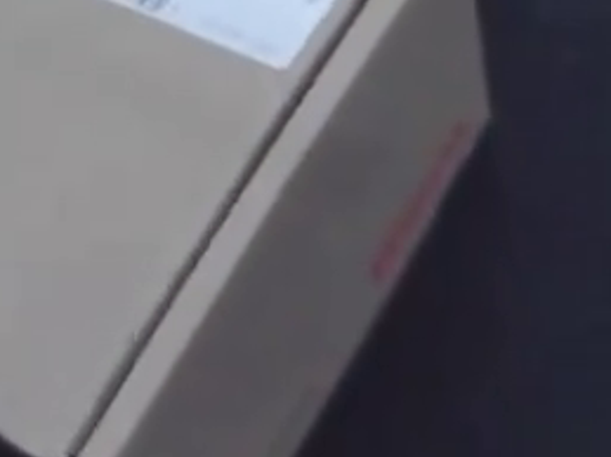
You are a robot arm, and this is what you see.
[request] camera to the spot at pixel x=192, y=208 distance pls
[reply] The depth is 219 millimeters.
[request] From where this photo was taken, how far away is the spot at pixel x=5, y=276?
[reply] About 221 millimeters from the camera.
[request] quick q: the spot at pixel x=343, y=208 under 500 millimeters from the cam? True or false?
[reply] true
[request] Find the depth of the spot at pixel x=270, y=43.
[reply] Somewhere near 230 millimeters.
